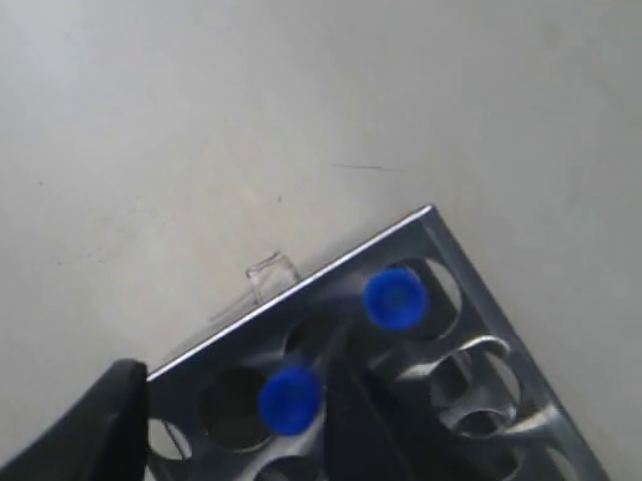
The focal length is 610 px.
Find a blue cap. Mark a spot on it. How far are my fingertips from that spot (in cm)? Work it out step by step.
Where the fingertips would meet: pixel (238, 403), depth: about 12.0 cm
Blue cap: pixel (291, 396), depth: about 12.2 cm
Ahead = object depth - fingertip depth = 12.2 - 12.0 = 0.2 cm
Right of the fingertips: about 1.0 cm
Down from the fingertips: about -0.1 cm
Distance = sqrt(ahead^2 + right^2 + down^2) = sqrt(0.2^2 + 1.0^2 + (-0.1)^2) = 1.0 cm
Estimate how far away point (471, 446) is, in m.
0.149
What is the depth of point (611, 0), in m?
0.238
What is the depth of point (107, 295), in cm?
24.4
